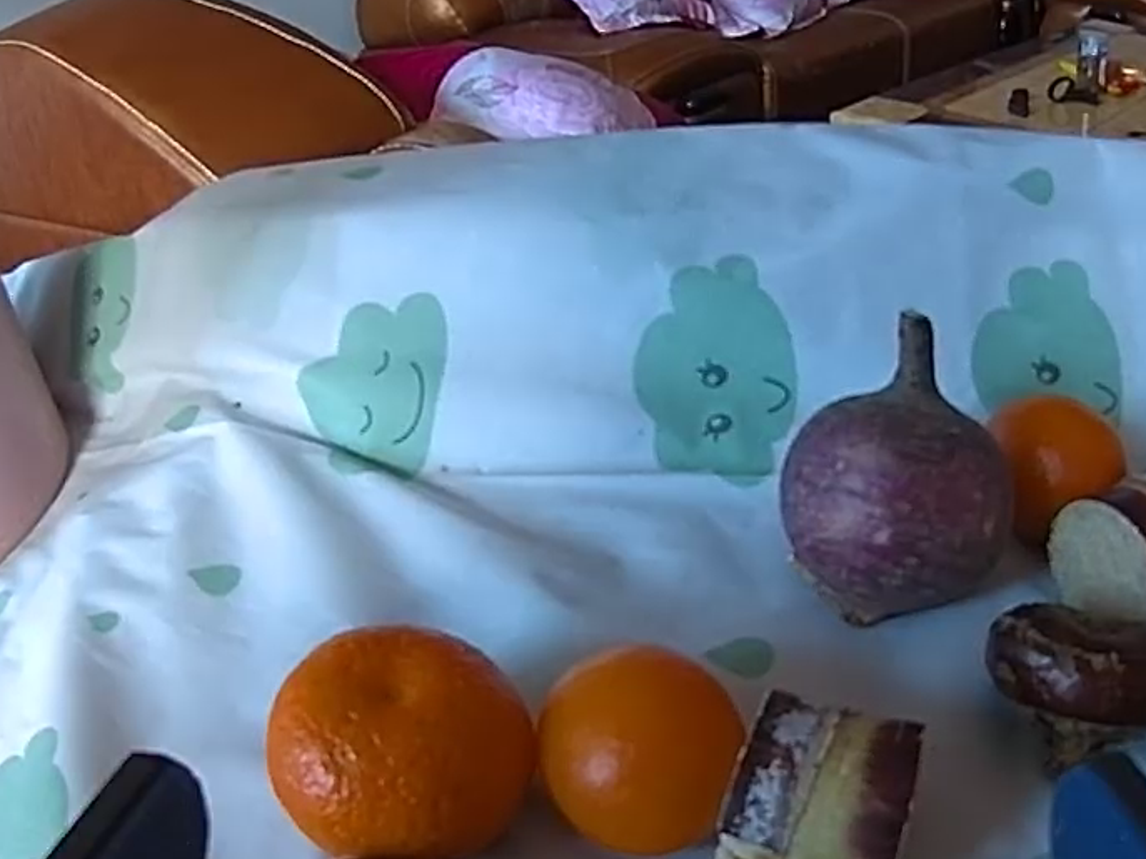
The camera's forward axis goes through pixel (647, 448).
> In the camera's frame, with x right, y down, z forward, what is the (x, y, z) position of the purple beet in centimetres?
(5.5, 0.6, 19.8)
